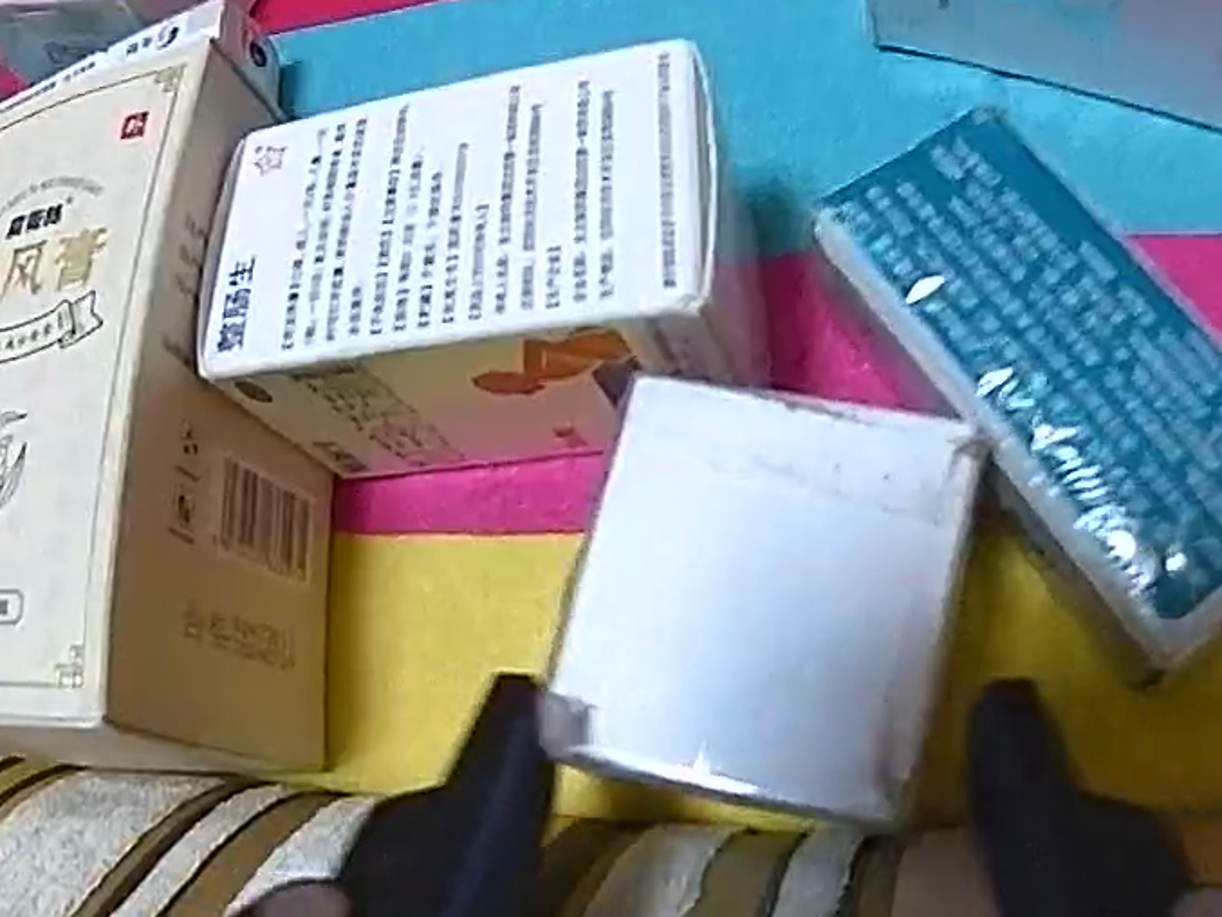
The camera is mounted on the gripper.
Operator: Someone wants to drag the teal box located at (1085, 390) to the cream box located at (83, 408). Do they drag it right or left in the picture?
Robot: left
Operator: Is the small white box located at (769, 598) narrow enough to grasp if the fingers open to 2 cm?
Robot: no
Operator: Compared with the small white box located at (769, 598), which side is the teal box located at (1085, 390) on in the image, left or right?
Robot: right
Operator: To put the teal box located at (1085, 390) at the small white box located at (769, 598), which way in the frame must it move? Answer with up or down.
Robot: down
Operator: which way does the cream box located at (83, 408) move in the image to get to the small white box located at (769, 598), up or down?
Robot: down
